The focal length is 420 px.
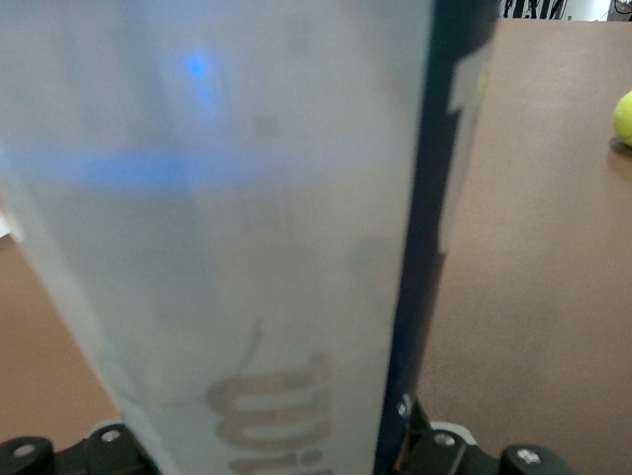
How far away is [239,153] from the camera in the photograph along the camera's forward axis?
0.04 m

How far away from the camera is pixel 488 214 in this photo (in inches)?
15.32

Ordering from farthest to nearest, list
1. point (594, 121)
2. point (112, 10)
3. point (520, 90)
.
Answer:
point (520, 90), point (594, 121), point (112, 10)

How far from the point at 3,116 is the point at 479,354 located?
0.923 feet

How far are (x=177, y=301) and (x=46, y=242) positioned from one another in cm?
1.9

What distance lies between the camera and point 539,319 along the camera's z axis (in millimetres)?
289

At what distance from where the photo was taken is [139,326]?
0.211 ft

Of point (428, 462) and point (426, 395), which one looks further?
point (426, 395)

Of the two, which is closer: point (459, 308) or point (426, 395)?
point (426, 395)

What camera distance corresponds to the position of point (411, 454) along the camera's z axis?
107 millimetres

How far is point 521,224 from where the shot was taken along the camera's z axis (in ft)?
1.23

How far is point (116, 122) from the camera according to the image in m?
0.04

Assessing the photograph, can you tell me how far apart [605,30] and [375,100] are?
3.396 ft

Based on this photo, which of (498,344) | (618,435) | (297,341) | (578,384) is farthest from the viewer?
(498,344)

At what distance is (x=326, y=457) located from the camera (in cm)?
8.8

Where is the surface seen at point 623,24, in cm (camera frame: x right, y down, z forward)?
(61.7, -42.6, 84.7)

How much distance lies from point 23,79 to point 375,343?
5.7cm

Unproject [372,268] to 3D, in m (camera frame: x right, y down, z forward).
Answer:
(0.008, 0.004, 0.056)

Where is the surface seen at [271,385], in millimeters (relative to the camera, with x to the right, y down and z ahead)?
(-8, 25, 70)

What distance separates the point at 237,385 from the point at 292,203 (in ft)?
0.12

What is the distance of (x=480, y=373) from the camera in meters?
0.26

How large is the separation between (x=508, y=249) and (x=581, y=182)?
14.2cm
